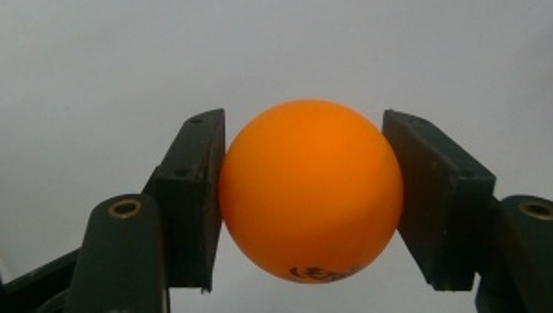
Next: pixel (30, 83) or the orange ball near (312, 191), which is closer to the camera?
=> The orange ball near (312, 191).
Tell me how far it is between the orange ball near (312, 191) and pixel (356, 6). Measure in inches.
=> 9.8 inches.
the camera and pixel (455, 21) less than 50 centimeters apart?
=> Yep.
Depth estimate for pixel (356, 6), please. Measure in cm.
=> 29.3 centimeters.
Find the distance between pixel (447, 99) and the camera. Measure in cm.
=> 27.7 centimeters.
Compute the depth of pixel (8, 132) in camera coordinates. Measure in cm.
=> 20.5 centimeters.
